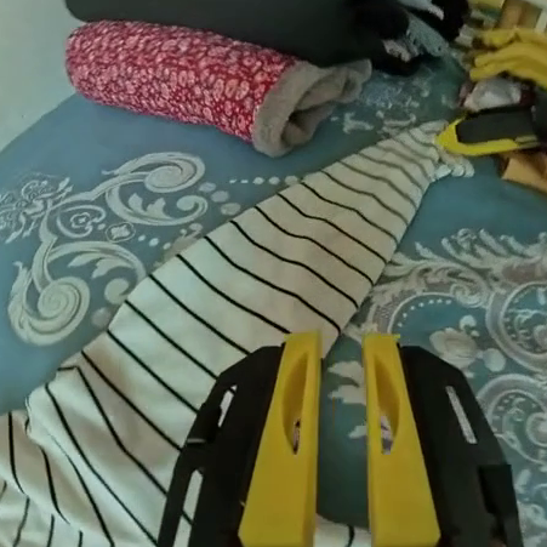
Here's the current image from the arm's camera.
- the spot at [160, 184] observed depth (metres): 0.362
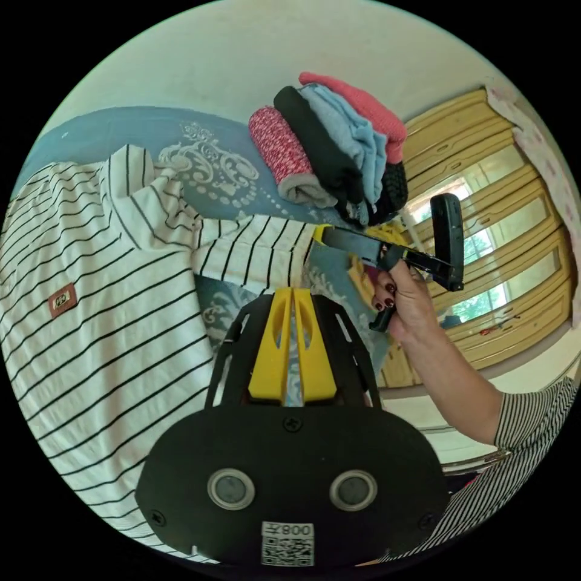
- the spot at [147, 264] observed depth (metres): 0.158
